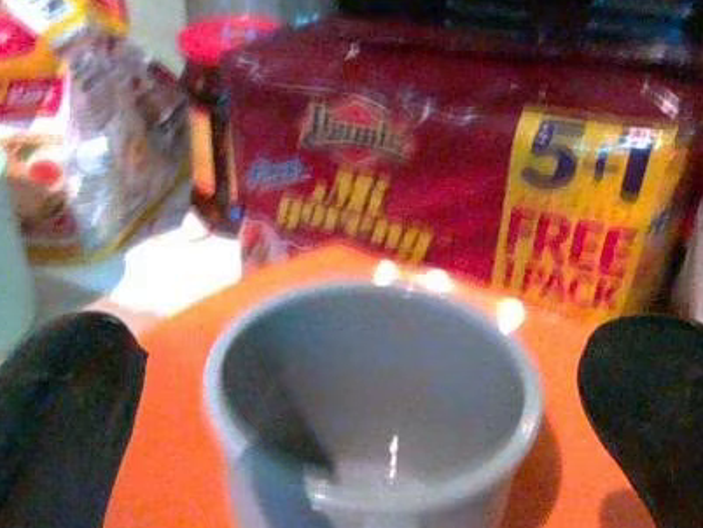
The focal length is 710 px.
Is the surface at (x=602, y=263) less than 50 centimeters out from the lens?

yes

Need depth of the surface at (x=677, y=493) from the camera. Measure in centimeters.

Roughly 8.5 centimeters from the viewpoint.

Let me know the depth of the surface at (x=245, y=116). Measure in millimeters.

Somewhere near 284 millimeters.

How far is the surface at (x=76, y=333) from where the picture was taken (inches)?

Depth: 3.2 inches.

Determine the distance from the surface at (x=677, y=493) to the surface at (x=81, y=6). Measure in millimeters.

roughly 334 millimeters

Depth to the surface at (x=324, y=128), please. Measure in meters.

That's 0.268 meters.

